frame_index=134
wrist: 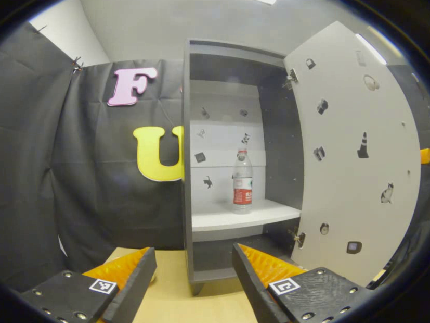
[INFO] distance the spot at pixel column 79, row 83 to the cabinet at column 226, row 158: 42.1 inches
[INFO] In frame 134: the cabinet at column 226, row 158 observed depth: 28.6 inches
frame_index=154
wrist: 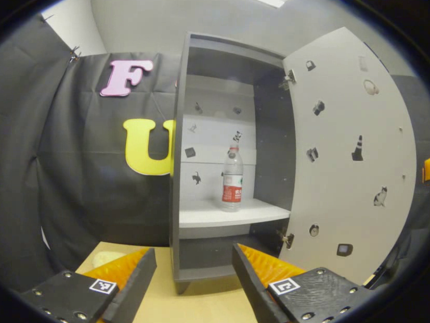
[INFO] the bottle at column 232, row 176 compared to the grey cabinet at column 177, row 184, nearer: the grey cabinet
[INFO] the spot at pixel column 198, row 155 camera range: 27.5 inches
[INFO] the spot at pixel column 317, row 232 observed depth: 13.5 inches
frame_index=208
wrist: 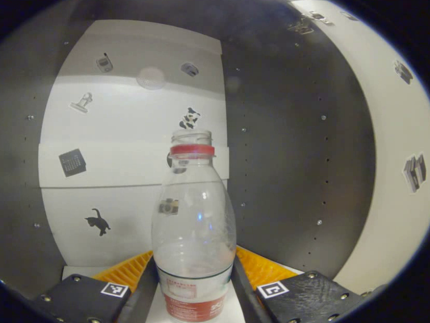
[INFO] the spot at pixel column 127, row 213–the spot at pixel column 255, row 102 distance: 13.3 inches
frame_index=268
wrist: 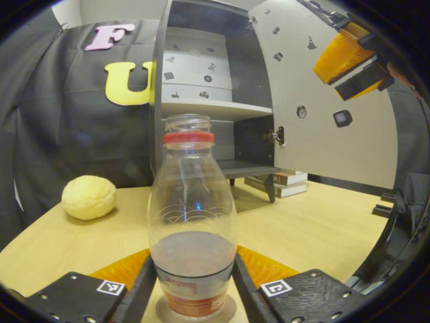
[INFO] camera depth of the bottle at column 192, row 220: 3.6 inches
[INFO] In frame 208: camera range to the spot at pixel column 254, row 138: 12.2 inches
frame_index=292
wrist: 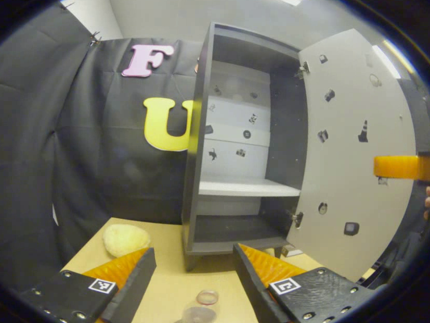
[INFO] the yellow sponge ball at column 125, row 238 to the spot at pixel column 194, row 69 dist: 41.1 inches
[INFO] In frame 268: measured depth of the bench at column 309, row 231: 13.0 inches
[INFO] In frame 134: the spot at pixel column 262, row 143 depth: 30.3 inches
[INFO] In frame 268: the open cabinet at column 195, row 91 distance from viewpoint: 26.0 inches
